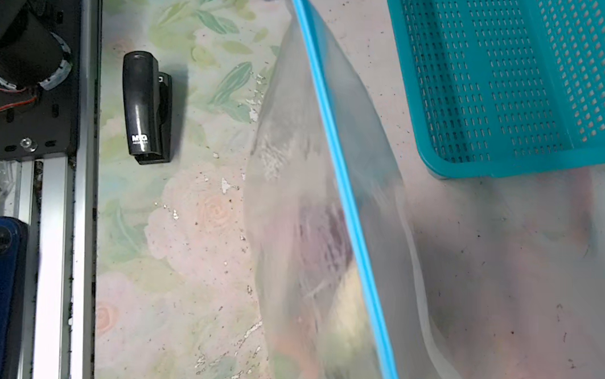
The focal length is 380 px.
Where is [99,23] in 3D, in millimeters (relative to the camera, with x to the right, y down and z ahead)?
(-228, -184, 539)

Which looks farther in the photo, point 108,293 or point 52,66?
point 52,66

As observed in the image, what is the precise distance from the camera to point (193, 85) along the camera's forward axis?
48.9 centimetres

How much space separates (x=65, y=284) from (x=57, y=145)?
0.434ft

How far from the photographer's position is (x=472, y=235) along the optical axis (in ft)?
1.324

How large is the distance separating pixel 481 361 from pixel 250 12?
47.1 centimetres

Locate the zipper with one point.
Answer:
[341,172]

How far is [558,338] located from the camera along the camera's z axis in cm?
35.9

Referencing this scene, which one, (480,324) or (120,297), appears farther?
(120,297)

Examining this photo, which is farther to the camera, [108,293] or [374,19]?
[374,19]

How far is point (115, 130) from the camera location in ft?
1.572

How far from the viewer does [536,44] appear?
0.473 meters

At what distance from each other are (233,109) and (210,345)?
238 mm

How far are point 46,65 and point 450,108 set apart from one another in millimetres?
433

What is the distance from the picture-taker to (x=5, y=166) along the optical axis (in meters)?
0.472

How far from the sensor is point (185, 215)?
1.450 ft

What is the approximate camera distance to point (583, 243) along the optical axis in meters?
0.386

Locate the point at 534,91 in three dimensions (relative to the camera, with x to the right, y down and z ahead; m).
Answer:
(0.305, -0.122, 0.452)
